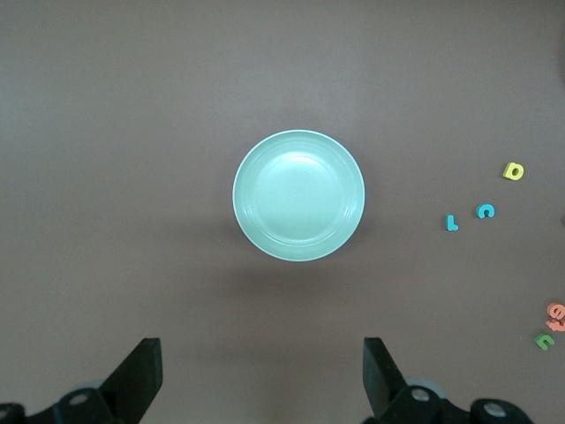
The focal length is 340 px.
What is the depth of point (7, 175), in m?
0.537
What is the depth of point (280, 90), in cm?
51.2
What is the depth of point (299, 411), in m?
0.597
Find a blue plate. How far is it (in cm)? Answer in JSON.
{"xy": [298, 187], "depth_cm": 52.9}
